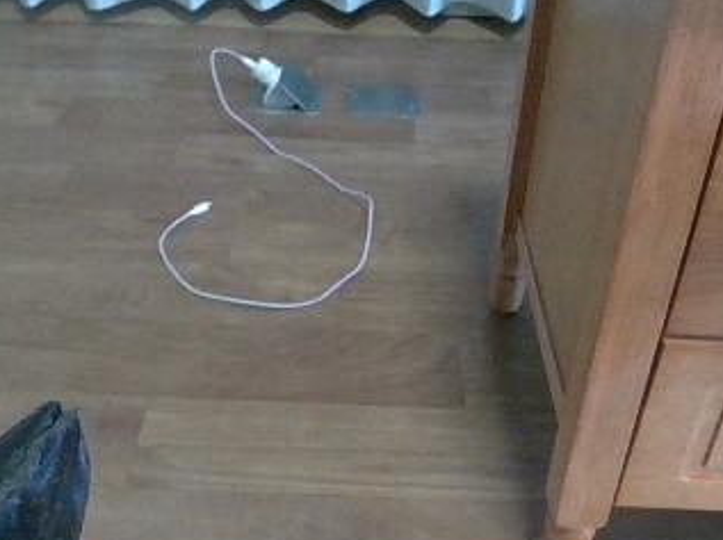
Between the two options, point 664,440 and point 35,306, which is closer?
point 664,440

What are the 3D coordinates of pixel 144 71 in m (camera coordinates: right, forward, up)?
(-0.366, 1.532, 0.335)

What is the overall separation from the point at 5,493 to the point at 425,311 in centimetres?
92.3

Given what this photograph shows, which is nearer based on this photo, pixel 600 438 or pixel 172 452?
pixel 600 438

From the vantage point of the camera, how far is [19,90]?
4.772 feet

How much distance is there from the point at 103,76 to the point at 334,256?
0.658 m

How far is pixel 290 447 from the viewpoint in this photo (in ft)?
2.703

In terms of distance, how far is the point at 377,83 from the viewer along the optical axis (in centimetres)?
151.6

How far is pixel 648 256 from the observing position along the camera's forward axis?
50.1 centimetres

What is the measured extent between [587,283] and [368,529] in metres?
0.299

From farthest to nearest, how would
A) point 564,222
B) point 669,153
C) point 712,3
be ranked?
point 564,222, point 669,153, point 712,3

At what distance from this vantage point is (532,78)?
32.38 inches

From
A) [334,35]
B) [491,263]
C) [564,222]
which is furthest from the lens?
[334,35]

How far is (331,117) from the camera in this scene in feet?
4.589

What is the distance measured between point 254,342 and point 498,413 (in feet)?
0.855

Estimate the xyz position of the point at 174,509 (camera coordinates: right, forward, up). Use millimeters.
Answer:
(-156, 760, -200)

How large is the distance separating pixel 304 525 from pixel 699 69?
485 millimetres

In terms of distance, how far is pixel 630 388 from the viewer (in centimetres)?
55.9

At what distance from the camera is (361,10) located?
1751mm

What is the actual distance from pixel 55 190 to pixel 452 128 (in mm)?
583

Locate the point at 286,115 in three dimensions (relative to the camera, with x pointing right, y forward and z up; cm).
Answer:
(-11.6, 140.2, 23.9)

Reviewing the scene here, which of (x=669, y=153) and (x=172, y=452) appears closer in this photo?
(x=669, y=153)

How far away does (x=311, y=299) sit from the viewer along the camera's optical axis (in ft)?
3.306
